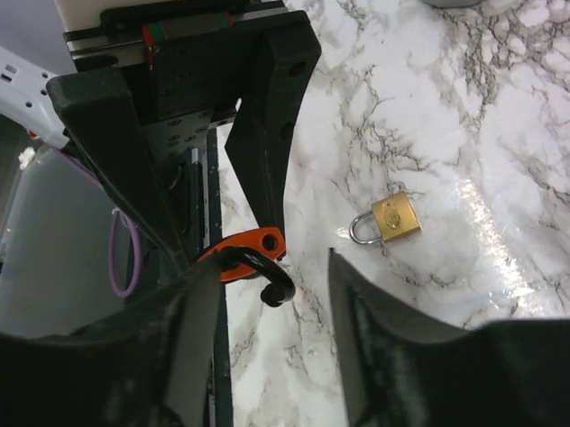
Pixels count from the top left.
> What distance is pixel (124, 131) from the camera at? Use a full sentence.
Pixel (124, 131) sits 11.9 cm from the camera.
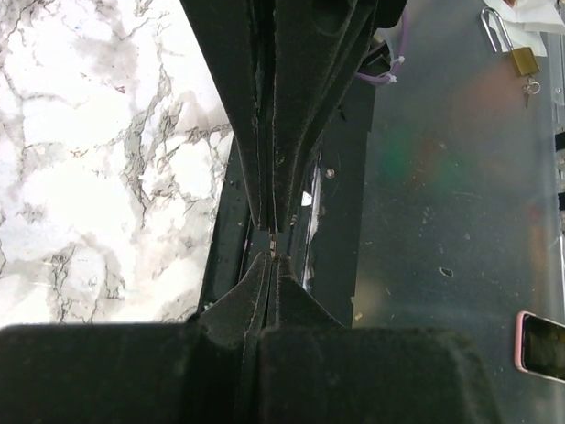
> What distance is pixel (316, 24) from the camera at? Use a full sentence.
Pixel (316, 24) sits 7.8 cm from the camera.
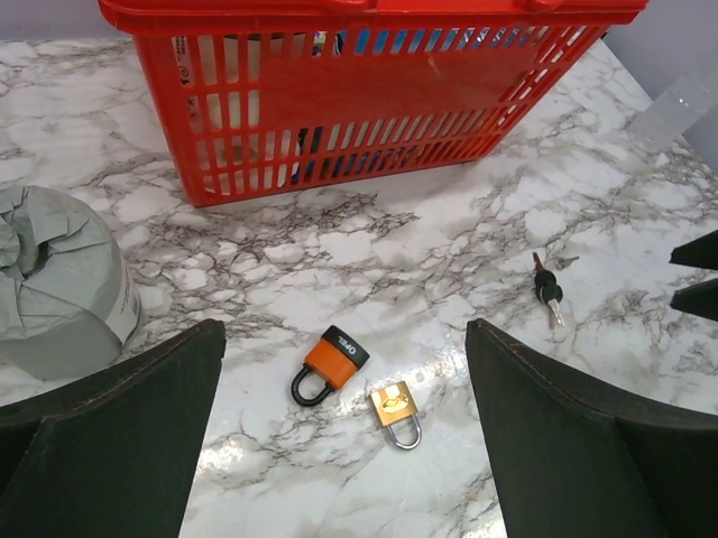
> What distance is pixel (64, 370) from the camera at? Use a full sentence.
Pixel (64, 370) sits 32.7 cm from the camera.
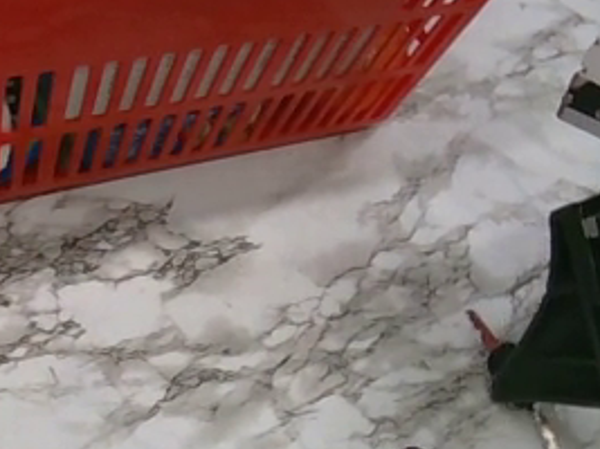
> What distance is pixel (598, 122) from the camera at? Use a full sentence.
Pixel (598, 122) sits 44.6 cm from the camera.
